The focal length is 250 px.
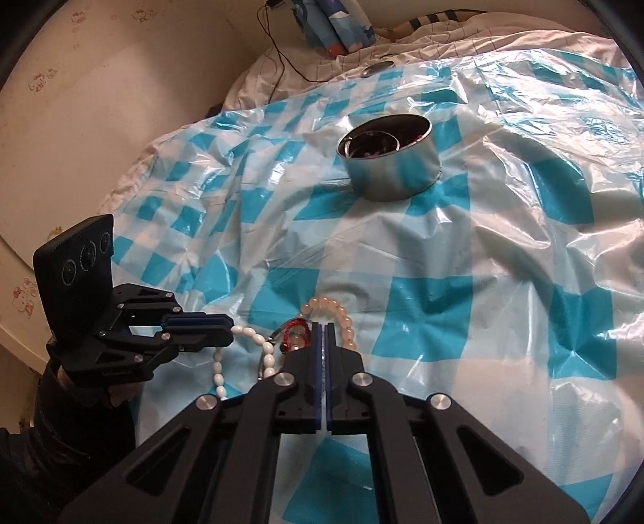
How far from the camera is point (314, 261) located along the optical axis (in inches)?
7.72

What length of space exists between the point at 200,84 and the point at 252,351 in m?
1.086

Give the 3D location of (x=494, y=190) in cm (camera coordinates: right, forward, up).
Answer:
(12.5, 14.3, 5.9)

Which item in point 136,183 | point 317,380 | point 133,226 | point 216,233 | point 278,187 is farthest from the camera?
point 136,183

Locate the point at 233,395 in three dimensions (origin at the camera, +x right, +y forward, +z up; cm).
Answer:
(-6.8, 16.2, -9.4)

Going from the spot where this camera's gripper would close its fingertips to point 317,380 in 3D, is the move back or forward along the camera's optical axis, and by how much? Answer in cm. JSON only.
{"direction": "back", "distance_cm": 4.6}

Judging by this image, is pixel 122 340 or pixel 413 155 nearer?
pixel 122 340

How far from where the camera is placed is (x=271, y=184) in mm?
296

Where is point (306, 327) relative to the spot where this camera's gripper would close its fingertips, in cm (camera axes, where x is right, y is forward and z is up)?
(-1.3, 4.2, -0.4)

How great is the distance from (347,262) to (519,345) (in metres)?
0.129

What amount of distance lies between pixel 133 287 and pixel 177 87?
95.1 centimetres

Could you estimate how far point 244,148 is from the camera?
0.493 m

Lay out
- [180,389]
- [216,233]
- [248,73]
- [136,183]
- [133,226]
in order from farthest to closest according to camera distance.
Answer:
[248,73]
[136,183]
[133,226]
[216,233]
[180,389]

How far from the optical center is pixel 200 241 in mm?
379

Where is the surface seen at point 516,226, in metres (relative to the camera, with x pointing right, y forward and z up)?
(0.121, 0.119, 0.028)

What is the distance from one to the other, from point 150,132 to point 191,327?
0.881 m

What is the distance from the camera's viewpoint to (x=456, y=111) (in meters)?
0.224

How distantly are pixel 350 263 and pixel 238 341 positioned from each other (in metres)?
0.114

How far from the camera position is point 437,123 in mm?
240

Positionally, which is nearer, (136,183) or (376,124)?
(376,124)

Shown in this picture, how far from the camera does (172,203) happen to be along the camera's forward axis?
41.3cm

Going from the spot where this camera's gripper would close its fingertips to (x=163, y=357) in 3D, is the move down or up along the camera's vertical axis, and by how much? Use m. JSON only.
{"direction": "down", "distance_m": 0.023}

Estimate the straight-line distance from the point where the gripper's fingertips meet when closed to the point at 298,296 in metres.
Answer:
0.071

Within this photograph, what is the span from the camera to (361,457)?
0.090 meters

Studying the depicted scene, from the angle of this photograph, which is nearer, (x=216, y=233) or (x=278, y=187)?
(x=278, y=187)

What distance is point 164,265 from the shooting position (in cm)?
36.6

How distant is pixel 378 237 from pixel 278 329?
102 mm
